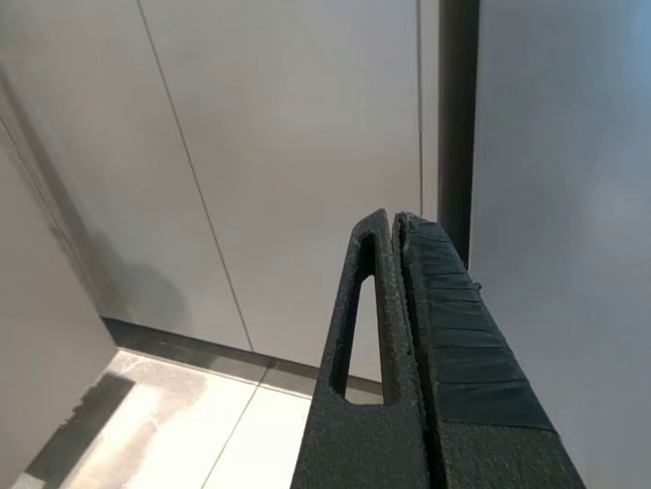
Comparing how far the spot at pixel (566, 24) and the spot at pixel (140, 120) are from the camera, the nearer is the spot at pixel (566, 24).
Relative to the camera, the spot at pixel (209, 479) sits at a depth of 0.919m.
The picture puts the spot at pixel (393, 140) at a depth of 0.596m.
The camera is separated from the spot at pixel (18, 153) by 0.861m.
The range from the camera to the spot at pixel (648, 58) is 0.373m.
